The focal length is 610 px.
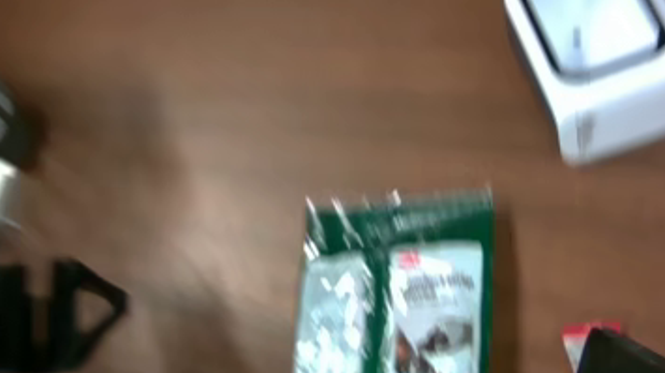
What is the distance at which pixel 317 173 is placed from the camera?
0.494 meters

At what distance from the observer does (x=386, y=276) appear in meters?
0.420

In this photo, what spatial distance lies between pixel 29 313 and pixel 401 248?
0.238m

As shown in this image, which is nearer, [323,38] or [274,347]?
[274,347]

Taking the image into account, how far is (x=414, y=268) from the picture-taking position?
1.348ft

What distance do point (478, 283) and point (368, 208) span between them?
10.1 cm

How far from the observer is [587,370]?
0.099 meters

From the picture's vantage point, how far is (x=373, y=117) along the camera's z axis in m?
0.501

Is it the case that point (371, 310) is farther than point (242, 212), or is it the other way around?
point (242, 212)

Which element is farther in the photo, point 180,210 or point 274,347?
point 180,210

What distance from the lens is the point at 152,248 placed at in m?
0.512

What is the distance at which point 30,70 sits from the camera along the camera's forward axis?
666 mm

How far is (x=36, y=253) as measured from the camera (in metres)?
0.548

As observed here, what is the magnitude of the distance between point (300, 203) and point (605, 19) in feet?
0.826

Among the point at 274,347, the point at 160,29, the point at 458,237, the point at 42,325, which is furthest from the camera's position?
the point at 160,29

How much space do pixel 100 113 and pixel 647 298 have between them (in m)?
0.497

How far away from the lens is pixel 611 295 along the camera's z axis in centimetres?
39.6

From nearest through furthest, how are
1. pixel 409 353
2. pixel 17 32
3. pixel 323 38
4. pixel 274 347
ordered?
pixel 409 353 → pixel 274 347 → pixel 323 38 → pixel 17 32

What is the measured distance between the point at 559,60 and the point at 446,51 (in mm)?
126

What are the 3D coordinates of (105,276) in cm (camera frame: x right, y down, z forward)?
(-19.5, 7.7, 51.5)

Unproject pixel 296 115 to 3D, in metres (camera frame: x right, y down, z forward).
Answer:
(-0.032, -0.062, 0.526)

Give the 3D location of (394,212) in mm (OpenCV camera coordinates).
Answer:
(43, 18, 443)

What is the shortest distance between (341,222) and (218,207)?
114mm
